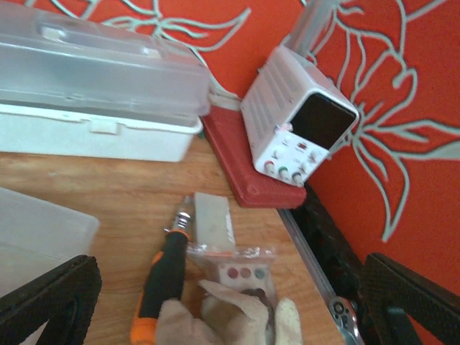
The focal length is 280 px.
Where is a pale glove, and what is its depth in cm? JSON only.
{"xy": [230, 320], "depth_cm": 21.2}
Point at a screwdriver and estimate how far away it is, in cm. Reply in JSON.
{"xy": [164, 277], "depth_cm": 25.9}
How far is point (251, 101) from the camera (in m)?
0.51
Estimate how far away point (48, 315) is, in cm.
7.1
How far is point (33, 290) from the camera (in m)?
0.07
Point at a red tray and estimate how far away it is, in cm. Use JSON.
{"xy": [241, 180], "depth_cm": 41.2}
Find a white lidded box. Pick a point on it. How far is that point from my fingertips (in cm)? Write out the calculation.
Where the fingertips would meet: pixel (230, 267), depth ≈ 9.6 cm
White lidded box: pixel (93, 93), depth ≈ 31.8 cm
Forward = object depth − fingertip depth = 31.8 − 9.6 = 22.2 cm
Right of the fingertips ≈ -15.5 cm
Down from the fingertips ≈ -12.2 cm
Total distance = √(forward² + right² + down²) = √(22.2² + (-15.5)² + (-12.2)²) = 29.7 cm
